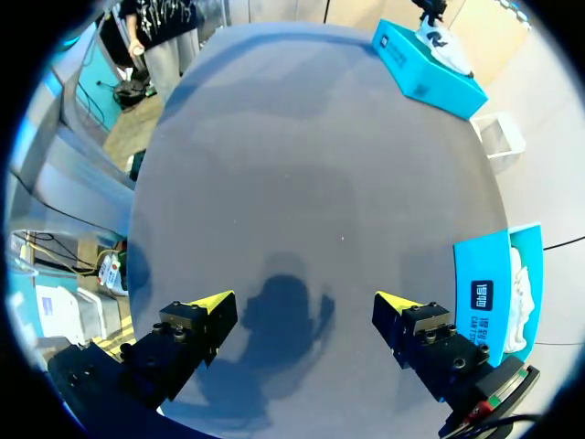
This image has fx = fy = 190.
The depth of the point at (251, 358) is 23.6cm.
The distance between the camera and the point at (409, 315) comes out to 7.1cm.
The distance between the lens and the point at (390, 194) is 31.5cm.
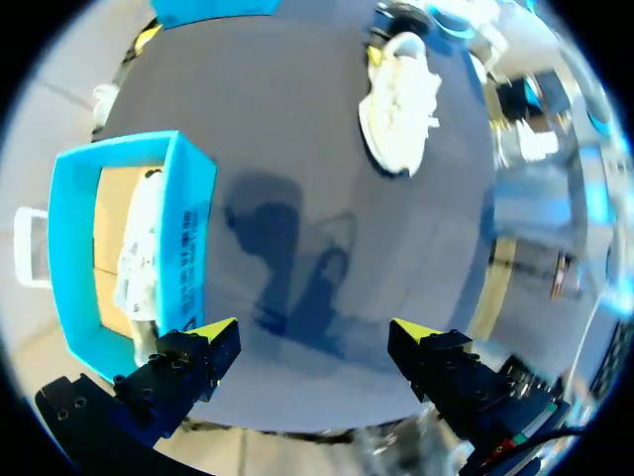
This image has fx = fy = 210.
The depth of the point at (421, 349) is 7.0cm.
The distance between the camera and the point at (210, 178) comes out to 27.6cm.
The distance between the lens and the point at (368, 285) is 35.6cm.
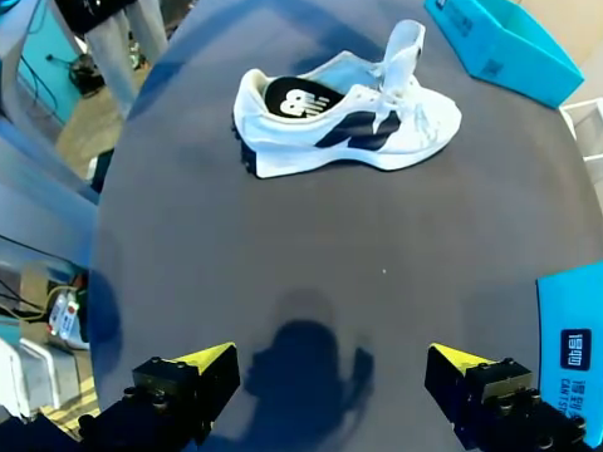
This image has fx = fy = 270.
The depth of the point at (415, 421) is 21.9cm.
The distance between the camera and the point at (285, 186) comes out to 31.3cm.
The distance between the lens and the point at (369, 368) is 24.5cm.
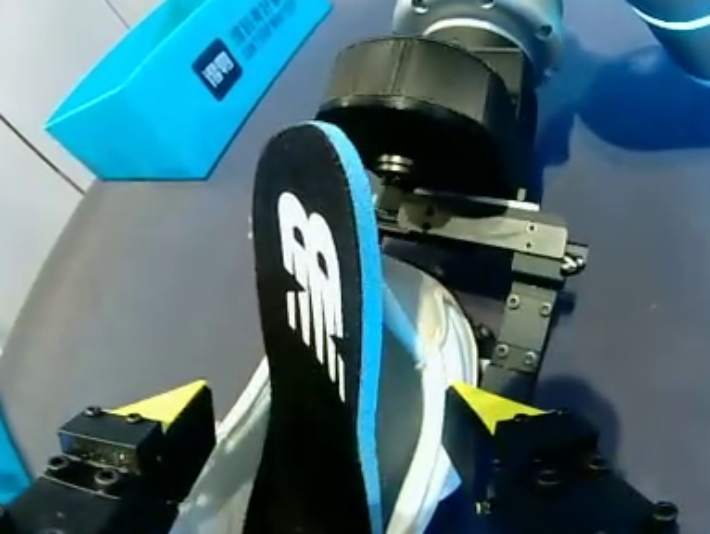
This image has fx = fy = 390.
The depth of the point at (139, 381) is 28.8cm.
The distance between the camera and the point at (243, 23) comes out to 38.4cm.
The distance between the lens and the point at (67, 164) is 129.6cm.
